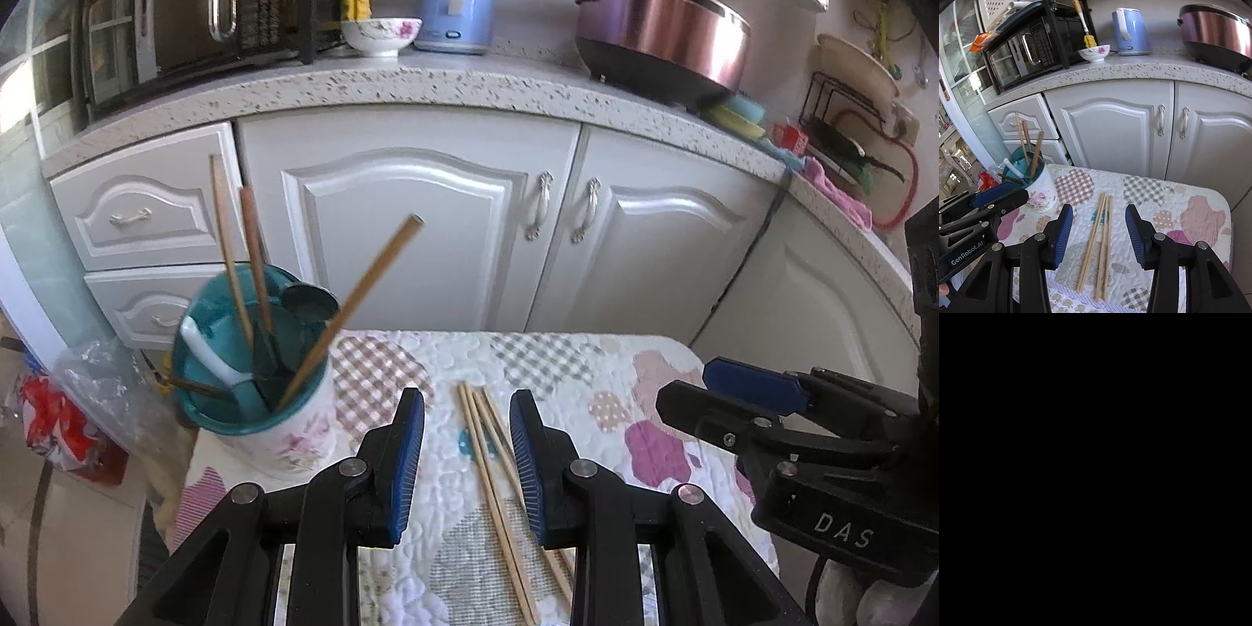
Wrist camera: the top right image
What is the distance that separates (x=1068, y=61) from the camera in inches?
18.76

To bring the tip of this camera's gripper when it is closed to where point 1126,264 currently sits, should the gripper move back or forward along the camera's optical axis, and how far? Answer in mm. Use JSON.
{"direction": "forward", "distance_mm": 96}

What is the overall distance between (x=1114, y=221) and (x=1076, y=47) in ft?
2.311

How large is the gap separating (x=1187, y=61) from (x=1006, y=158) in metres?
0.593

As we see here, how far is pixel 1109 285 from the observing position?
0.634ft

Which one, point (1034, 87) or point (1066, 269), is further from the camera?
point (1034, 87)

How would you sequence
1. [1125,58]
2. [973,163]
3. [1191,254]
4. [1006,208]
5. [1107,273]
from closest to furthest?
[1191,254]
[1006,208]
[1107,273]
[1125,58]
[973,163]

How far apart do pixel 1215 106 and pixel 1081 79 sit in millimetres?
392

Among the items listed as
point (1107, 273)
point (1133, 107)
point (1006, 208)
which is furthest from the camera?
point (1133, 107)

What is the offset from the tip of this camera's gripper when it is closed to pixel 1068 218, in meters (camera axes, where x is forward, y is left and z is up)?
(-0.022, 0.023, 0.003)

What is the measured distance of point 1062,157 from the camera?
0.682 meters

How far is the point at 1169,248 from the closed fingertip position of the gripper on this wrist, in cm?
7.4

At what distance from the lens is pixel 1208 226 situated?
22.4 cm

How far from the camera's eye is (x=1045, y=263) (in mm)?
58

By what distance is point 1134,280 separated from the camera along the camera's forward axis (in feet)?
0.630

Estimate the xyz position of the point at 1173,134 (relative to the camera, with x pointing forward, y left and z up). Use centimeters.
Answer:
(42.4, -24.6, 7.6)

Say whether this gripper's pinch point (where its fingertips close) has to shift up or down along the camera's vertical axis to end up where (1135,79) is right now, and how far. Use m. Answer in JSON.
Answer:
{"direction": "up", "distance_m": 0.258}

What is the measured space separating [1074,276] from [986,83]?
1061 millimetres

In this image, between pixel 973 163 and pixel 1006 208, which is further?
pixel 973 163

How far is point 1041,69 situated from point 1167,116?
1.691 feet

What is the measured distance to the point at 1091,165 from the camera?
0.698 m

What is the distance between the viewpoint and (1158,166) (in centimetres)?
54.4

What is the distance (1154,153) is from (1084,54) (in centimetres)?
44.9

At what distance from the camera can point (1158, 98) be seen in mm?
367

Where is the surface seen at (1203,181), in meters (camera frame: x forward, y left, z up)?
(0.488, -0.444, -0.091)

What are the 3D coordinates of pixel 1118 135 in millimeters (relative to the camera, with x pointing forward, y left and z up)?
(516, -80, 76)

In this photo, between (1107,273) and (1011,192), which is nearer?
(1011,192)
